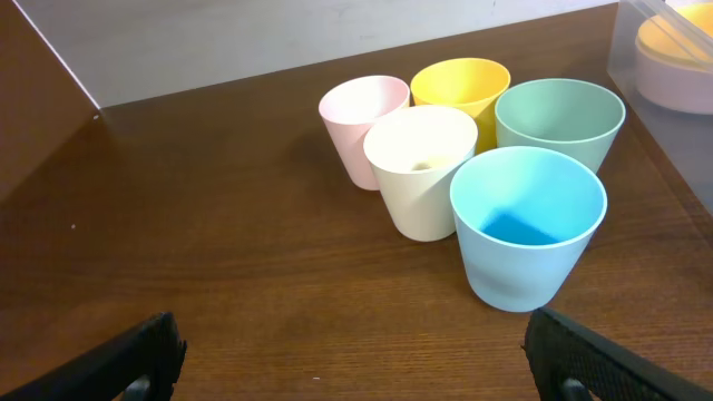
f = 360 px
Input: Within the frame, could more equal-width items be lined up side by side to the left of the yellow bowl @ (x=464, y=84) than to its right?
Output: yes
Input: If the image were rotated by four quarter turns, would the container @ (x=662, y=42) sit on the right or left?
Output: right
Input: Cutting the print down the middle and keeping only the right piece, would you still have most of the container @ (x=662, y=42)?
Output: yes
